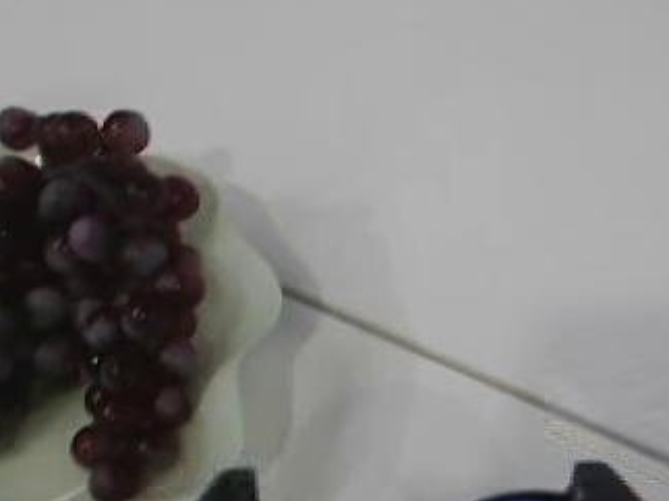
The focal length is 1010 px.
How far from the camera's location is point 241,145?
1.731 ft

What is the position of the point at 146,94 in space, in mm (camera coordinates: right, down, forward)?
(-101, -84, 565)

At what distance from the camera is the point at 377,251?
0.469 meters

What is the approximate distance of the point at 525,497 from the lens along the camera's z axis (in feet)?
0.902

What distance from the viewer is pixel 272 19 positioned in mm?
588

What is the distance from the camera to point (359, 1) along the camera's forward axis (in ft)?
1.921

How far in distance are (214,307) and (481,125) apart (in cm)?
17.1

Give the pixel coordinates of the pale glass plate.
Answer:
(237,332)

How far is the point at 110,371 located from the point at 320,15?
0.263 m

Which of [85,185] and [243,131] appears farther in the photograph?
[243,131]

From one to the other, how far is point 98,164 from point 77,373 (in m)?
0.092

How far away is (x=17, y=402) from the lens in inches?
17.03

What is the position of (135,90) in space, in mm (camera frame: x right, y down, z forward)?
(-108, -87, 569)

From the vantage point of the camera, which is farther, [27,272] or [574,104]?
[574,104]

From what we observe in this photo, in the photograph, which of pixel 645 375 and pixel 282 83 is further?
pixel 282 83

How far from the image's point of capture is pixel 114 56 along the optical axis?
0.590 metres

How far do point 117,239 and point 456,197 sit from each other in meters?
0.163

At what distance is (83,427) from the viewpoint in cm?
41.5
